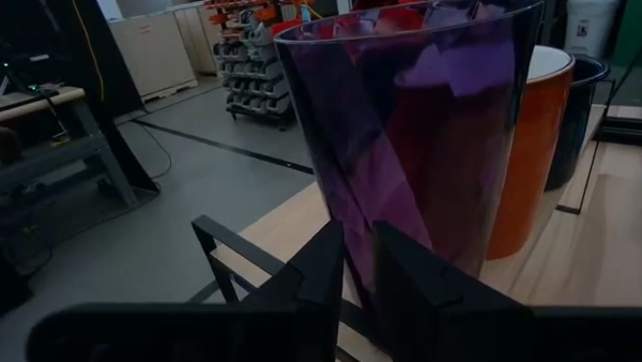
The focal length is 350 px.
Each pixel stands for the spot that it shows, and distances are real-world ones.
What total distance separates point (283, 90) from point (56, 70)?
1557mm

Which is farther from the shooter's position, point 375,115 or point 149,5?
point 149,5

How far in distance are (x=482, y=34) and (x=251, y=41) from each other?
297.6 centimetres

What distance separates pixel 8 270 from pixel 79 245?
35.1 cm

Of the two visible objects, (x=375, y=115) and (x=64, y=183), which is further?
(x=64, y=183)

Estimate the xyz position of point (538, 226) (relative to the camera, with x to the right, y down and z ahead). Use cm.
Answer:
(15.5, 3.2, 24.0)

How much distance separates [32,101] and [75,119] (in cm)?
25.1

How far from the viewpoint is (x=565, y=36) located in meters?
3.284

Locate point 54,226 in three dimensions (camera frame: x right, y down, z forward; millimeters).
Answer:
(-1707, 291, 2248)

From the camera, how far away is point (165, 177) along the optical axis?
103.20 inches

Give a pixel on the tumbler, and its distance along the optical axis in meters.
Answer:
[426, 134], 0.105 meters

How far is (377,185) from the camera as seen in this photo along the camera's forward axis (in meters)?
0.118

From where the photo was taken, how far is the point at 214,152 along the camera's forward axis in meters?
2.845

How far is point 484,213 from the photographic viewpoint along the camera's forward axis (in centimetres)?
13.3

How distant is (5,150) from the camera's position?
2058 millimetres

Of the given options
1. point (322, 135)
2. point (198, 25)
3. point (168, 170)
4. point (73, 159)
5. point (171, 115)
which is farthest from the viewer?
point (198, 25)

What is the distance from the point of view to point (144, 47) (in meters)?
4.371

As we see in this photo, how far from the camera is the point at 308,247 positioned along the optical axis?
0.273 feet
